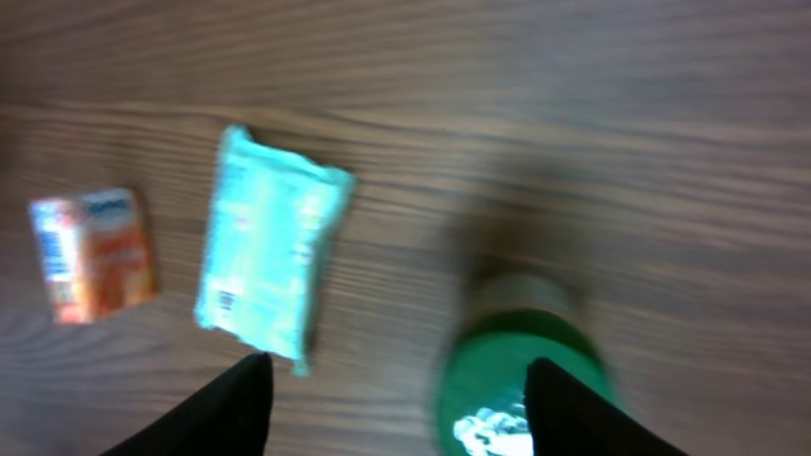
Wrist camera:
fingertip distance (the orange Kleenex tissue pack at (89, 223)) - 0.232 meters
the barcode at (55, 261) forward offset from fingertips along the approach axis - 0.128 meters
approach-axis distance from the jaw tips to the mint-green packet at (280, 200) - 0.134 meters
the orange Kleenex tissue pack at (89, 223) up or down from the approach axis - down
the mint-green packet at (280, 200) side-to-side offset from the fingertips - left: 0.066 meters
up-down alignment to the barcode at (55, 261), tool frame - down: 0.043 meters
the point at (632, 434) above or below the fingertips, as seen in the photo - below
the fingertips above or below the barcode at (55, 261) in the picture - below
